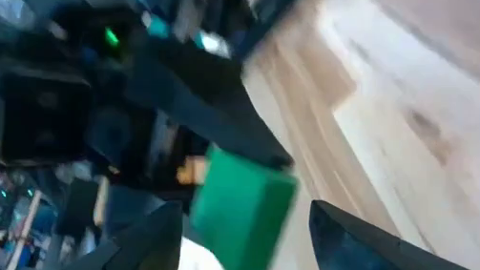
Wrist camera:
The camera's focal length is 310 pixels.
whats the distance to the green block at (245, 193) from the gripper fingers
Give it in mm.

Looks like 17mm.

